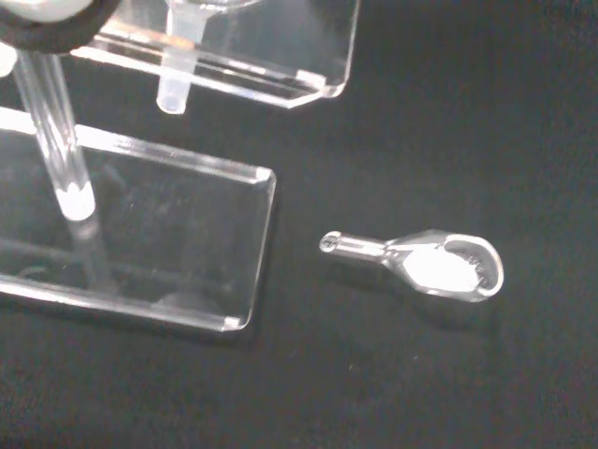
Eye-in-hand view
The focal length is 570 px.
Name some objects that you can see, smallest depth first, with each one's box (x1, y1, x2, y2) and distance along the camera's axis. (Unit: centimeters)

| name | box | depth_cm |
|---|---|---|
| black rubber ring | [0, 0, 120, 54] | 14.5 |
| clear glass tube | [14, 51, 95, 221] | 20.8 |
| clear acrylic stand | [0, 0, 358, 332] | 30.5 |
| glass weighing funnel | [320, 230, 504, 302] | 33.2 |

